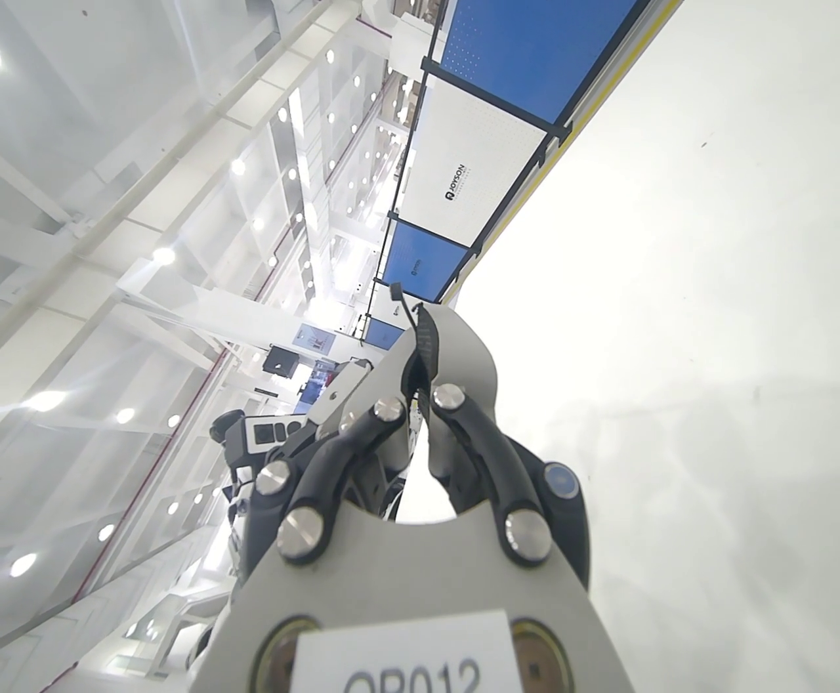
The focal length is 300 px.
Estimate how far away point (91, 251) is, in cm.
433.7
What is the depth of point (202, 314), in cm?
480.8
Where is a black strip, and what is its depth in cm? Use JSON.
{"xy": [427, 65], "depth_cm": 193.1}
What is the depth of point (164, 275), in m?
4.41
